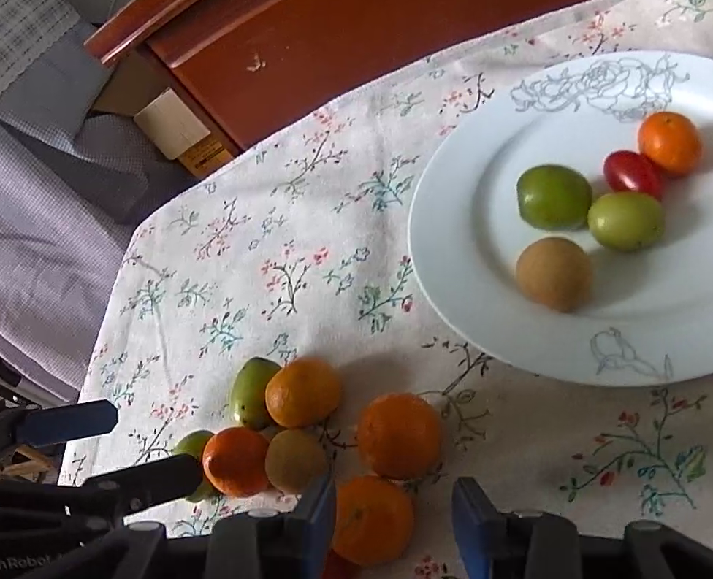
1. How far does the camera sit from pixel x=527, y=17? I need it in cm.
The depth of pixel x=527, y=17 is 32.6 centimetres.
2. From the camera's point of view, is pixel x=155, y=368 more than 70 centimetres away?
no
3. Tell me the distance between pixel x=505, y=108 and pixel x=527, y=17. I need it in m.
The straight-line distance between pixel x=505, y=108 and pixel x=527, y=17 is 0.104 metres.
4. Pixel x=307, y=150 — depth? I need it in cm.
From the viewpoint of this photo, pixel x=307, y=150 is 38.4 centimetres away.
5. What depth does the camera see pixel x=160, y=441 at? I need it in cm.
The camera sees pixel x=160, y=441 at a depth of 29.3 centimetres.
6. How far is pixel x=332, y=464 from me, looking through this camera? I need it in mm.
The camera sees pixel x=332, y=464 at a depth of 219 millimetres.
